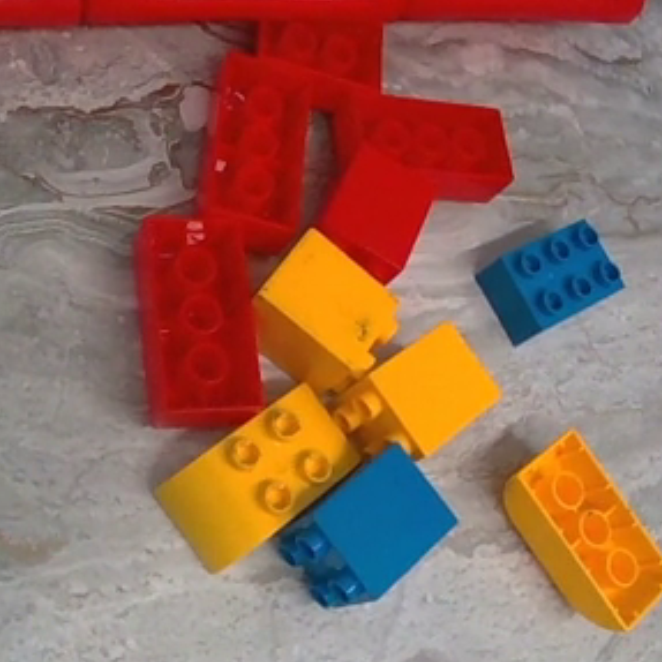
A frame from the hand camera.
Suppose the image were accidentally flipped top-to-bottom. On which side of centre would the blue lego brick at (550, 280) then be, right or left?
right
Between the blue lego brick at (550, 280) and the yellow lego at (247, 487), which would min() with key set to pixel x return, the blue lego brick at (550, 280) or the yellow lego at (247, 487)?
the yellow lego
